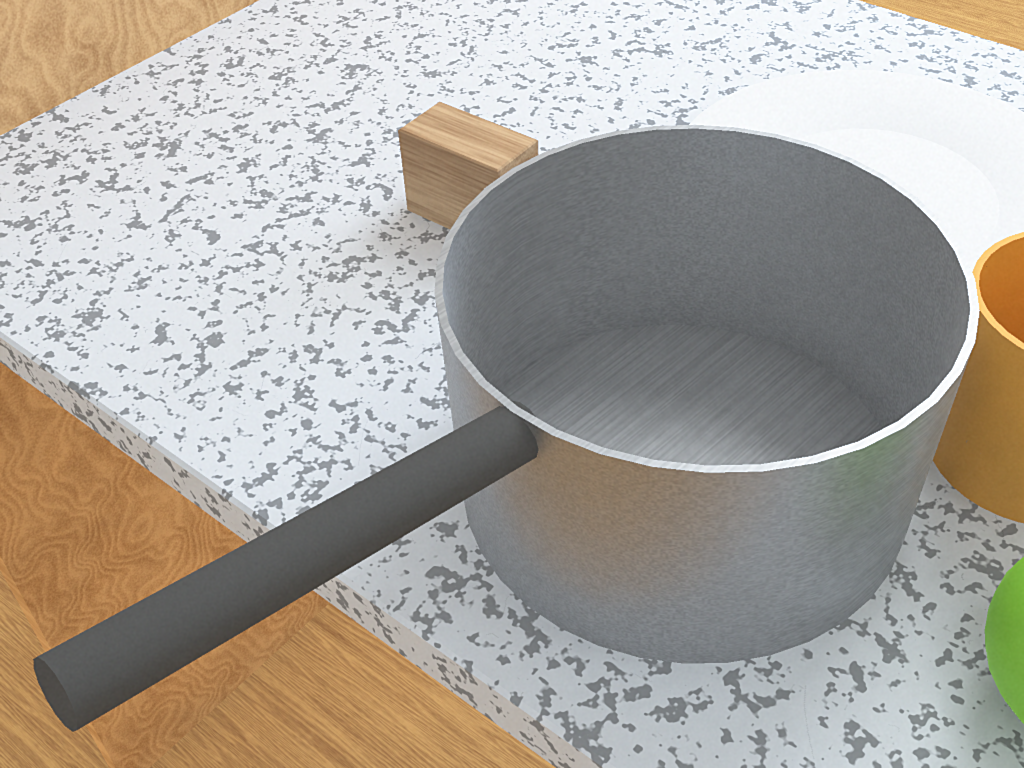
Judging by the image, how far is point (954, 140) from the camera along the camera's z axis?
0.70 m

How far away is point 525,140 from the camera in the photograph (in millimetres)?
629

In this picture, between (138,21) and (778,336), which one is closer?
(778,336)

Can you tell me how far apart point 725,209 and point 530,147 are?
0.13 metres

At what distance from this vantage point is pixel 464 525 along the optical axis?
0.52 meters

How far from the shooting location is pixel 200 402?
1.893ft

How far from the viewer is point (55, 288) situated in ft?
2.11

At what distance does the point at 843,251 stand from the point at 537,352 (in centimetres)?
14.8

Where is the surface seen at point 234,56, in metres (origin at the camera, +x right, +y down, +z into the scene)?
(-0.186, -0.219, 0.810)

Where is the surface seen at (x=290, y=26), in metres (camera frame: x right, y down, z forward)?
(-0.153, -0.247, 0.836)

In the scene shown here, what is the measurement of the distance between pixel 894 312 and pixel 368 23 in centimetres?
47.0

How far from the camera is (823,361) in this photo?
0.57 m

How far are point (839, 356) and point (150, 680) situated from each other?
356mm

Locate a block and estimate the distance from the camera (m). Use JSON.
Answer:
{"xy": [455, 160], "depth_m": 0.627}

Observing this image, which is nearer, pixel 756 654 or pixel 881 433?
pixel 881 433

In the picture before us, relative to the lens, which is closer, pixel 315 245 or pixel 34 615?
pixel 315 245

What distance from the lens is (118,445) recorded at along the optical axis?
0.59 meters

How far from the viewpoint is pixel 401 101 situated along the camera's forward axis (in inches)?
30.00
